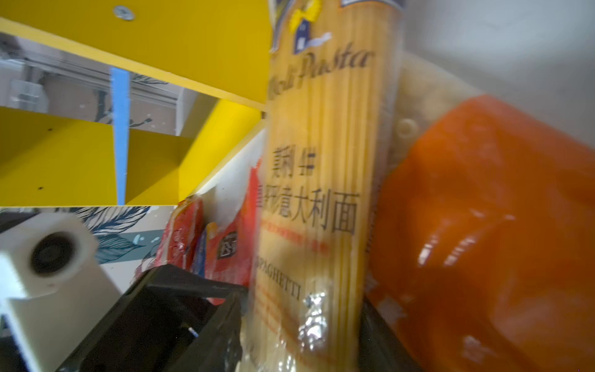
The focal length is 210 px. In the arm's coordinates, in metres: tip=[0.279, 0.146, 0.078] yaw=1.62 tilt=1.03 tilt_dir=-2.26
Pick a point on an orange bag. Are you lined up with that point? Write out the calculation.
Orange bag: pixel (482, 284)
Where the gripper would land, going straight down: (297, 302)
Error right in the image ≈ 0.062 m
Error up in the image ≈ 0.018 m
Image right, in the arm's axes = (cos(yaw), sin(yaw)) = (cos(1.62), sin(1.62)) = (-0.049, 0.999)
Image up, in the arm's axes = (-sin(yaw), cos(yaw)) = (-0.999, -0.049)
Move = error right · image right + error up · image up = 0.062 · (-0.049, 0.999) + 0.018 · (-0.999, -0.049) = (-0.021, 0.061) m
Target = tip + move = (0.279, 0.146) + (-0.021, 0.061) = (0.258, 0.207) m
Distance to move = √((-0.021)² + 0.061²) = 0.065 m
Lined up (within 0.02 m)? 0.065 ≥ 0.02, so no
